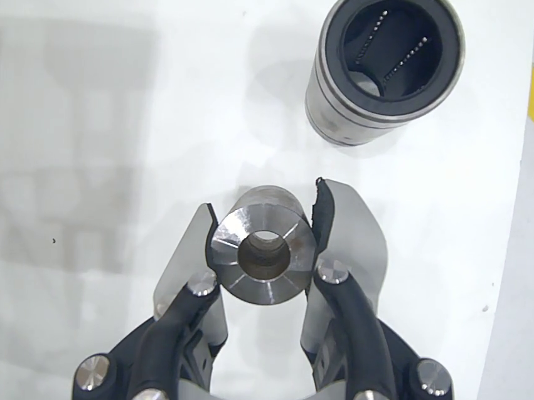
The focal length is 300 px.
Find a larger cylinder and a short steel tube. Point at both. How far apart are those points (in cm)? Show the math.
Larger cylinder: at (335, 101), depth ~ 10.8 cm
Short steel tube: at (228, 239), depth ~ 10.0 cm
Offset across the image ~ 6.2 cm
Depth offset = 10.8 - 10.0 = 0.8 cm
Distance = sqrt(offset across the image**2 + depth offset**2) = sqrt(6.2**2 + 0.8**2) = 6.3 cm
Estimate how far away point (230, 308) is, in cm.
18.4
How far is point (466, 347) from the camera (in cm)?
17.8
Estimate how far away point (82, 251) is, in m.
0.187
